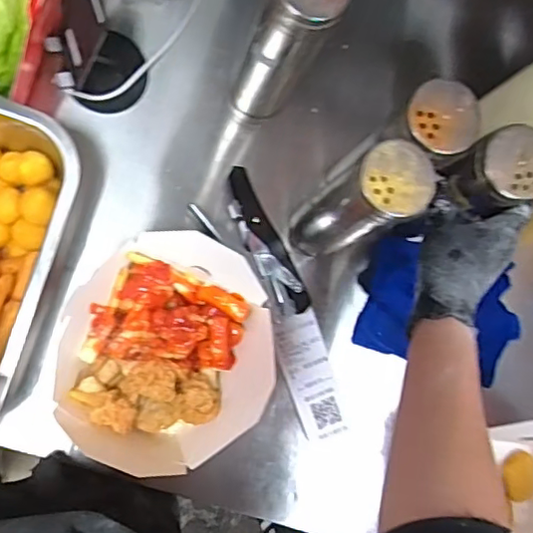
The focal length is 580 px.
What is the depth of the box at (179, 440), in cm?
54.8
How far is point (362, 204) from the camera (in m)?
0.520
